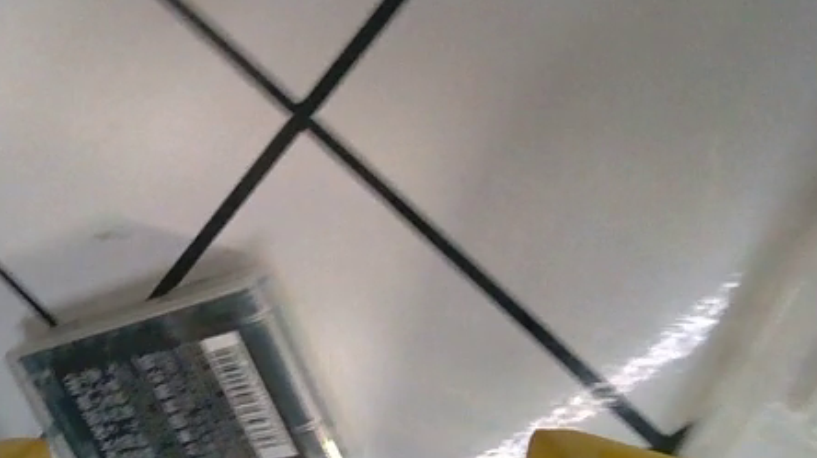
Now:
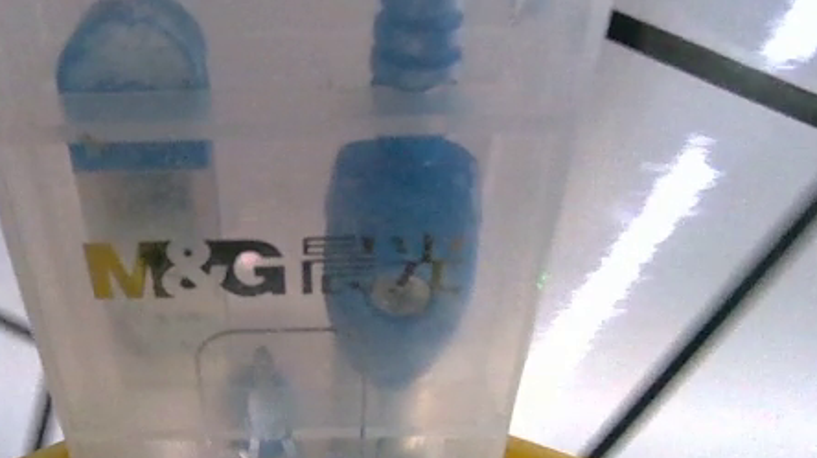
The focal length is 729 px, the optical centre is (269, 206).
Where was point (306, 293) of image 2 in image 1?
out of view
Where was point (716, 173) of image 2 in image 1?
out of view
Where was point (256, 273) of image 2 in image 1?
out of view
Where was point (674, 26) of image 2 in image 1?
out of view
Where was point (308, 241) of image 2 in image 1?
out of view
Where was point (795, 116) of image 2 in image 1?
out of view
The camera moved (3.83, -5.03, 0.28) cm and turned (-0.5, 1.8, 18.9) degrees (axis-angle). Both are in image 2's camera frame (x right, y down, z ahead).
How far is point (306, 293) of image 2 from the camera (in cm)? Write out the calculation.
Match in image 1: out of view, so can't triangulate
Depth by eye ≈ 5.9 cm
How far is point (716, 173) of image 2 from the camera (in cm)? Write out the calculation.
Match in image 1: out of view, so can't triangulate
Depth by eye ≈ 10.2 cm
